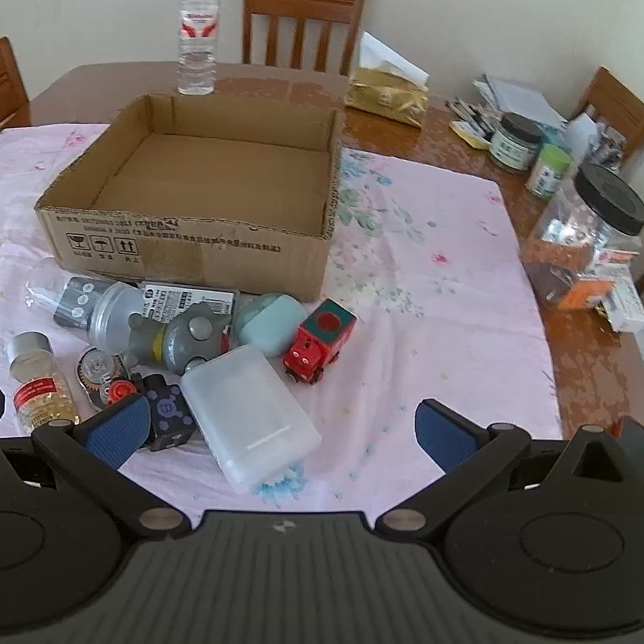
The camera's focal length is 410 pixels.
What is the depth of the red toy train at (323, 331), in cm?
29.6
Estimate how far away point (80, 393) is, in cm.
28.5
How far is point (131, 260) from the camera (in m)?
0.334
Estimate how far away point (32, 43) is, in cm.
117.2
